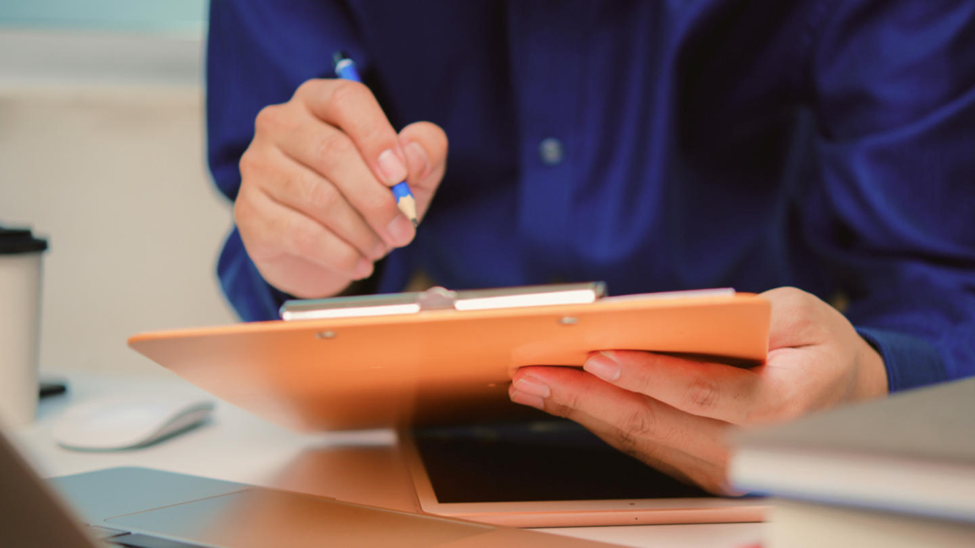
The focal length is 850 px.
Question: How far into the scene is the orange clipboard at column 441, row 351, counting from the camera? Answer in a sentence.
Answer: The distance from the camera to the orange clipboard at column 441, row 351 is 291 mm.

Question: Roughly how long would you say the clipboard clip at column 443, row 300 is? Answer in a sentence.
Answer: Judging from the image, the clipboard clip at column 443, row 300 is about 117 mm long.

